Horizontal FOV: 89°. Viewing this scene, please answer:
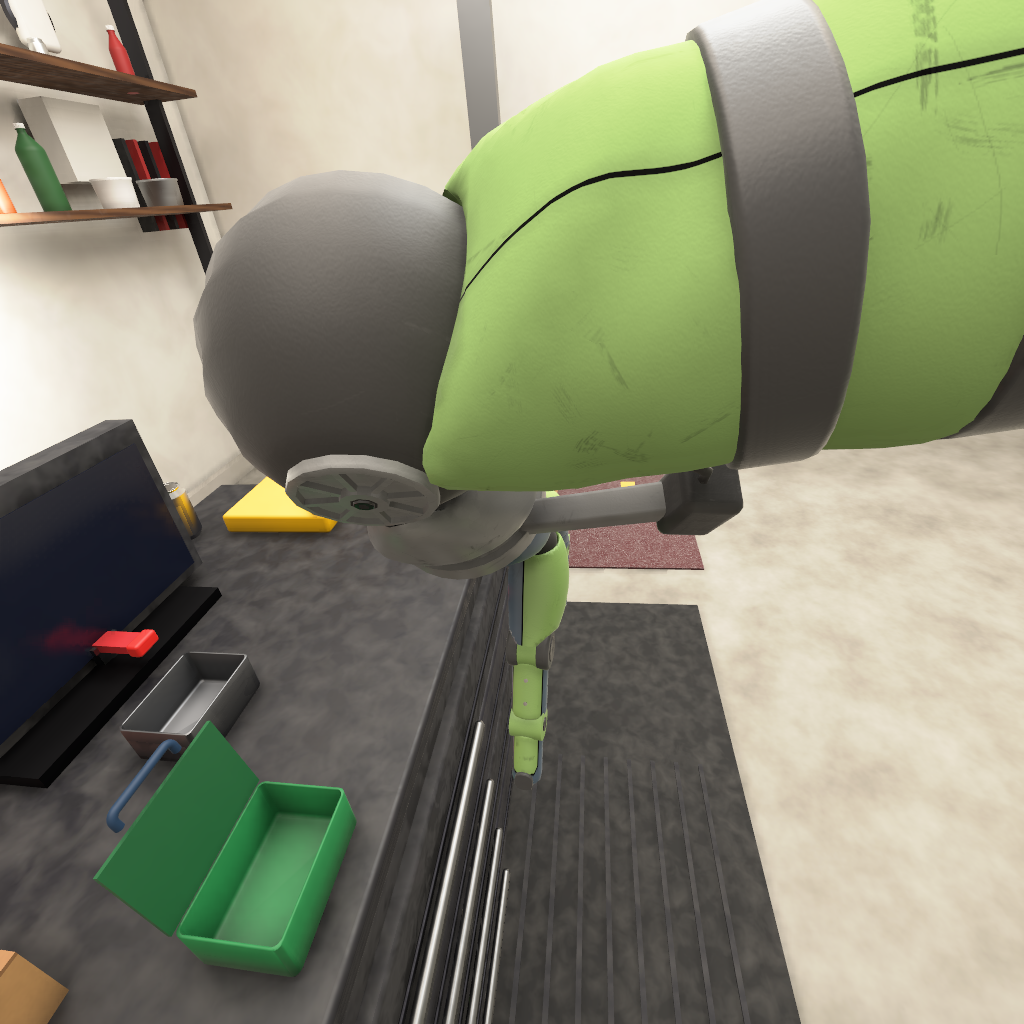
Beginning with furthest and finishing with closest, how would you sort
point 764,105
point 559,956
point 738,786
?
1. point 738,786
2. point 559,956
3. point 764,105

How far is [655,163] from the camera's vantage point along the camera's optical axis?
0.239 feet

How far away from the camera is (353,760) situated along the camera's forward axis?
25.23 inches

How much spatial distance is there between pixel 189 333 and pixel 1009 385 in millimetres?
3829

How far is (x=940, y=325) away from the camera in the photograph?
7.0 centimetres

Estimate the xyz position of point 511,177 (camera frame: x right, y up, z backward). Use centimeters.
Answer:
(0.0, 5.6, -8.7)

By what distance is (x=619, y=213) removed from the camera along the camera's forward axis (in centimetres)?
7.4

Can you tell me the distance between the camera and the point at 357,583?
0.943 m

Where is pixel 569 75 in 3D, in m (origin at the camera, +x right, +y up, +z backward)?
(0.304, 2.308, -2.749)

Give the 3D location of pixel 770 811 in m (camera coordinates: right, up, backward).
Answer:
(0.706, -0.818, -1.420)

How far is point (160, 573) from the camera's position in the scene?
0.890m

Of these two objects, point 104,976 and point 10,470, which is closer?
point 104,976

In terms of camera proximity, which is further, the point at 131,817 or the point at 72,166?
the point at 72,166

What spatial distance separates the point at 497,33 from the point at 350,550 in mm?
3062

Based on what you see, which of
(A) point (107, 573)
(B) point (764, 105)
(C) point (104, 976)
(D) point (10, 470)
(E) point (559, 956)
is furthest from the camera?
(E) point (559, 956)

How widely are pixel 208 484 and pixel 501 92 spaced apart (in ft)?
9.254

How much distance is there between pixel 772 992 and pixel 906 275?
1.542 m

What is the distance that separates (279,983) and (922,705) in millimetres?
1937

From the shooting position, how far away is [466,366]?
8.8 centimetres

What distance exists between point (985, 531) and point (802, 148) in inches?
123.92

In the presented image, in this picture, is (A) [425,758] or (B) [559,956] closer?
(A) [425,758]

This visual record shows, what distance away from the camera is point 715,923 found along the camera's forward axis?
1202 millimetres

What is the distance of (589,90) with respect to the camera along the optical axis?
0.080 meters
